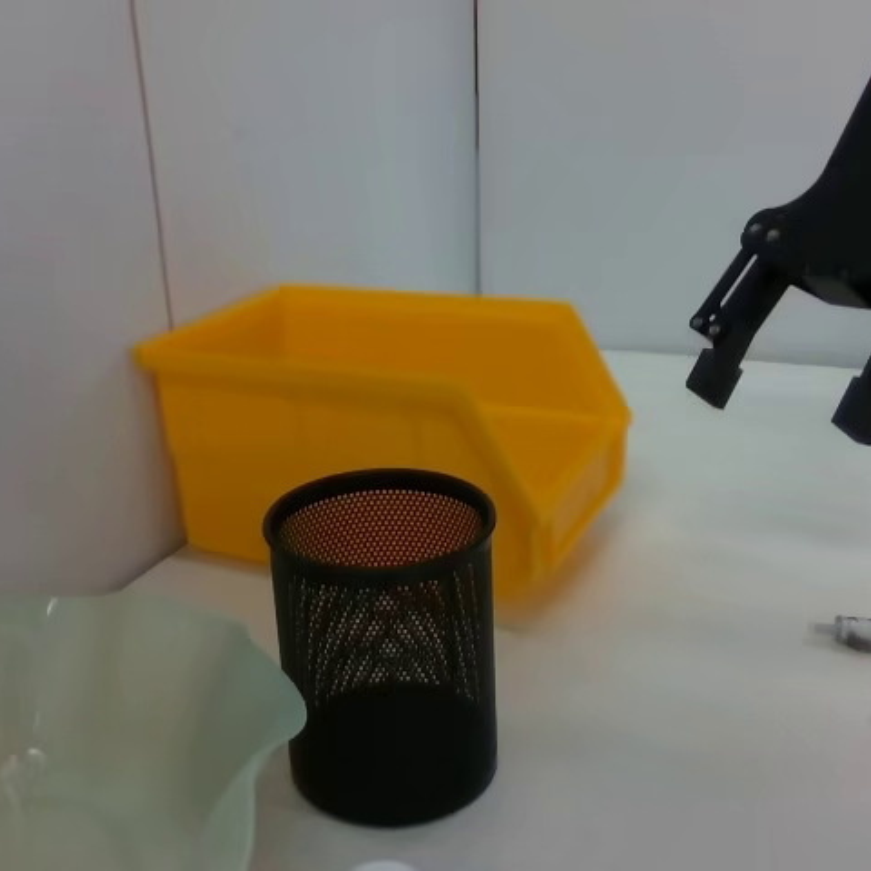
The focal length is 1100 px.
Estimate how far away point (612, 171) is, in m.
0.861
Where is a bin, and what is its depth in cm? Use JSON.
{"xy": [416, 400], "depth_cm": 48.8}
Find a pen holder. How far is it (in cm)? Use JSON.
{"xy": [381, 672], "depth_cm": 37.4}
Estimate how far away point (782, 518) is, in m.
0.605
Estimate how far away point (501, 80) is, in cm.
87.2
